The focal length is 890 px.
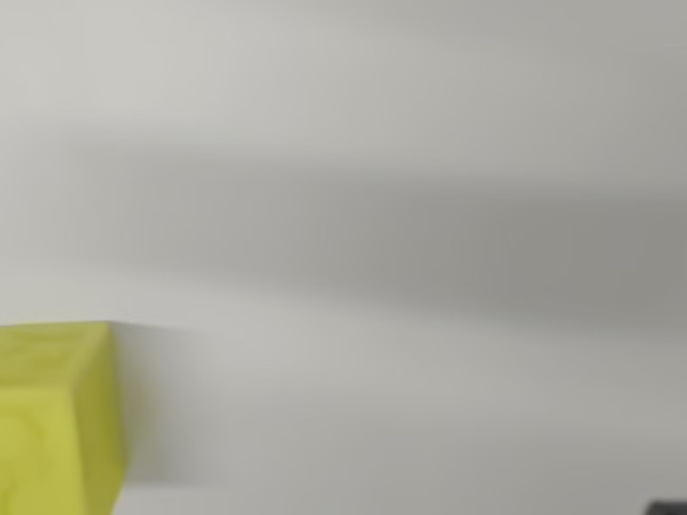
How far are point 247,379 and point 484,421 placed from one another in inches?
2.95

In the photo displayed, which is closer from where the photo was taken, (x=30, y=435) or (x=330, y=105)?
(x=30, y=435)

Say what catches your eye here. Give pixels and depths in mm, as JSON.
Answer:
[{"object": "yellow cube", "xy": [14, 437], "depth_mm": 218}]

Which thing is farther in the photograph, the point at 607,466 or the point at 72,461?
the point at 607,466

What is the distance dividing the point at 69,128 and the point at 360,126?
0.275ft

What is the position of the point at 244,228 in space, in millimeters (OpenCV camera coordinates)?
(-29, -9, 262)

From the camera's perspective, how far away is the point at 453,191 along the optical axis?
26.3 centimetres

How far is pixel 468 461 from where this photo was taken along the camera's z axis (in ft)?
0.922

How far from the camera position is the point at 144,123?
0.834 ft

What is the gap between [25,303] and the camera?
26.5 centimetres

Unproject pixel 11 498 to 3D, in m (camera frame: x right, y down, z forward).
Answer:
(-0.085, 0.061, 0.221)

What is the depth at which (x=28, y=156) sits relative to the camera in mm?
255

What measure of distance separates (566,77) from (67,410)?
0.164 meters

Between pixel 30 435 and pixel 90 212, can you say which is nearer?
pixel 30 435

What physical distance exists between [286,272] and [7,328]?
8.6 cm

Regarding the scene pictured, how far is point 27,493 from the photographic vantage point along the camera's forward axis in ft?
0.726

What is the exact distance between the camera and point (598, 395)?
27.9 centimetres

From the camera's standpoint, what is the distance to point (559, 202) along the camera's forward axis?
265 millimetres
